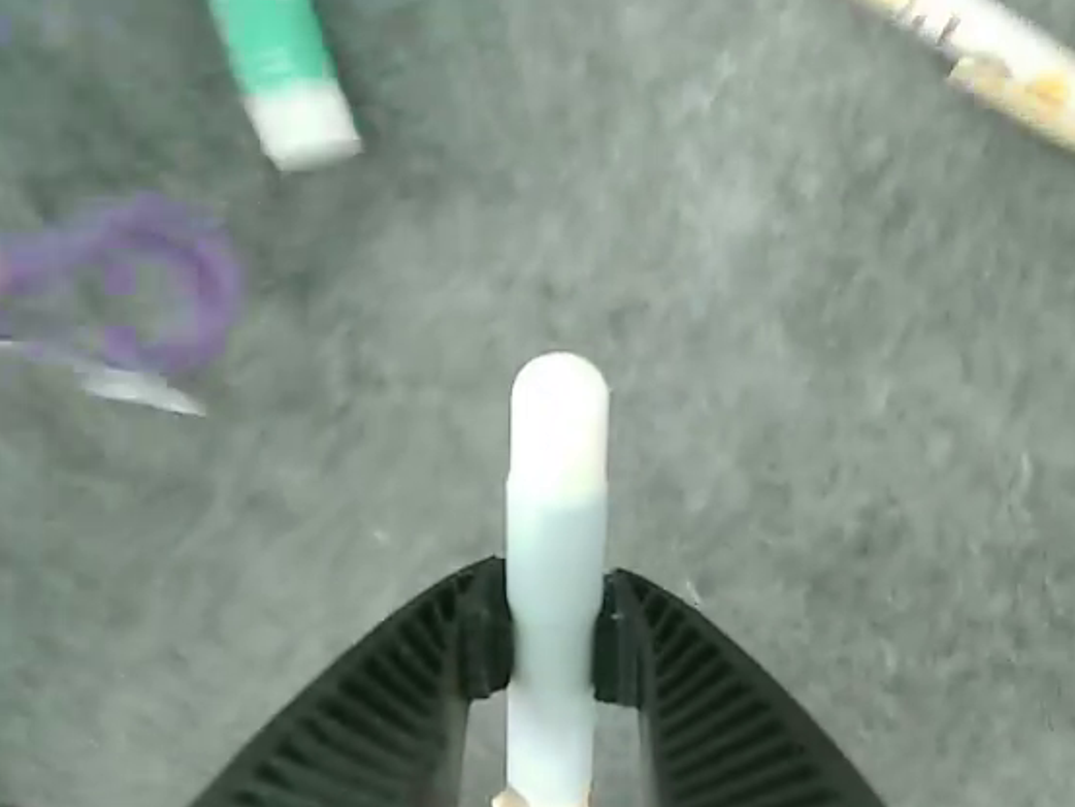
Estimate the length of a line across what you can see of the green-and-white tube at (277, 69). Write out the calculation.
Real span ≈ 2.0 cm
Opposite edges: (237, 84), (329, 52)
Apparent span = √((329 - 237)² + (84 - 52)²) = 97 px
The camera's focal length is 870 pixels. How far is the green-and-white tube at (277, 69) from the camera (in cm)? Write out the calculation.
Depth = focal length × real span / apparent span = 870 × 2.0 / 97 = 17.9 cm
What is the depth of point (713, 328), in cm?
21.9
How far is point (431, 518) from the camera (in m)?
0.237
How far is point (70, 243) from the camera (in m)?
0.212
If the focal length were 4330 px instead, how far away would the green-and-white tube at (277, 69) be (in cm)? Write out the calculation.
Depth = focal length × real span / apparent span = 4330 × 2.0 / 97 = 89.3 cm
